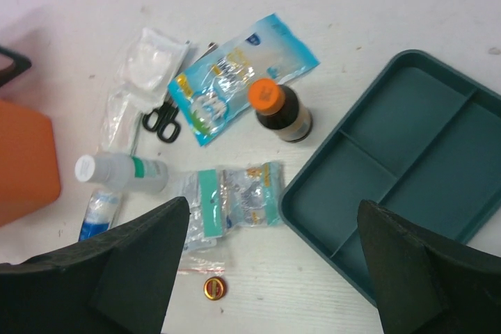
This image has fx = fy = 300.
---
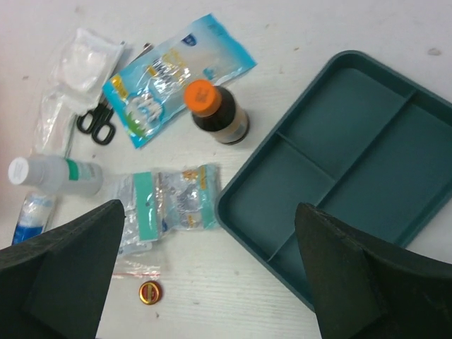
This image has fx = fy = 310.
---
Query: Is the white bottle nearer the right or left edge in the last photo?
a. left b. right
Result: a
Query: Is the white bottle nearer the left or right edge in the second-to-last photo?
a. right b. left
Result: b
